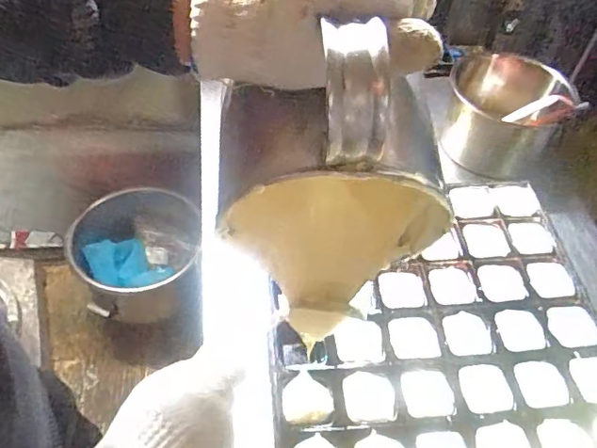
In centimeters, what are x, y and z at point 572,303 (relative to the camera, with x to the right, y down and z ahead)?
(32.5, 9.5, 63.0)

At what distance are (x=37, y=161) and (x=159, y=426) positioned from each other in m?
2.55

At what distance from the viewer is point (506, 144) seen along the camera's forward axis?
79.2 centimetres

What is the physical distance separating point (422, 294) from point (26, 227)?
91.99 inches

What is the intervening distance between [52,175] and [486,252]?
2.43 metres

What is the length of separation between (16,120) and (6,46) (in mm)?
2600

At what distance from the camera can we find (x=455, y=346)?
0.59 m

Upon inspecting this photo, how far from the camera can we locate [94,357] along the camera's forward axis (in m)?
1.36

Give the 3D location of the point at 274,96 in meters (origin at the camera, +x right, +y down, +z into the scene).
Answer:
(-0.014, -0.076, 0.315)

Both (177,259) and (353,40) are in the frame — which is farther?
(177,259)

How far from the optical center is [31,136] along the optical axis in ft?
8.54

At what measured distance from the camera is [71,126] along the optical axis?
2.65m

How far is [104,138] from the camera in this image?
2.68m

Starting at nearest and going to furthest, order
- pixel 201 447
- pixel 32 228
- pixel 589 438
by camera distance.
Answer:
1. pixel 201 447
2. pixel 589 438
3. pixel 32 228

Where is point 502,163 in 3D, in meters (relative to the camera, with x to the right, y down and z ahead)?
(0.317, -0.094, 0.823)

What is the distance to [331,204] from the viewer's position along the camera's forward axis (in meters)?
0.45

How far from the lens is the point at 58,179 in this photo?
2.61 metres

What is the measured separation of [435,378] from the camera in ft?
1.87

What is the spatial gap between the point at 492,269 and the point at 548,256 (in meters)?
0.08

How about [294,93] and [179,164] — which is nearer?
[294,93]

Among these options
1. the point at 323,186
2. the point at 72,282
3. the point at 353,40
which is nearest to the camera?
the point at 353,40

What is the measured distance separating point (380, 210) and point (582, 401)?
336mm

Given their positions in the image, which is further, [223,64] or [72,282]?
[72,282]
